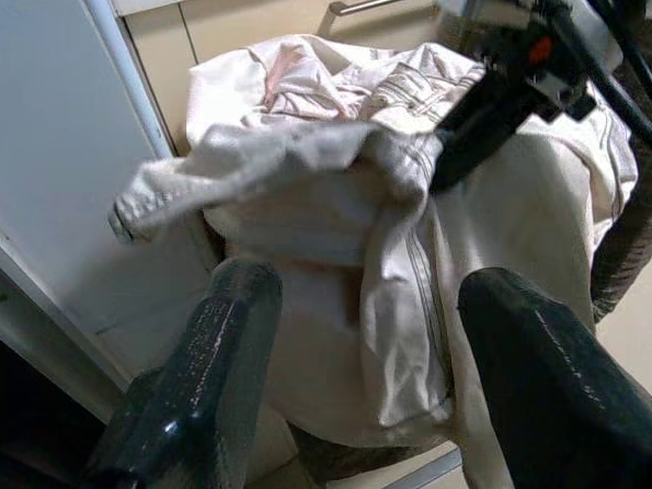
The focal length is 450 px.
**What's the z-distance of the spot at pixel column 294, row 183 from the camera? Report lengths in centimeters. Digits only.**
25.1

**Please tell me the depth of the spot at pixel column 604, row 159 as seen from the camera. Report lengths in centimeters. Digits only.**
33.2

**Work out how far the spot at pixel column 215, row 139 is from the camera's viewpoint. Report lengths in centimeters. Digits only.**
25.2

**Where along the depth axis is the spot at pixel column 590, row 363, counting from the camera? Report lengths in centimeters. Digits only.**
6.3

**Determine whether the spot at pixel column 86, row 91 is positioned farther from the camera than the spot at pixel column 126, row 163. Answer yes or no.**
no

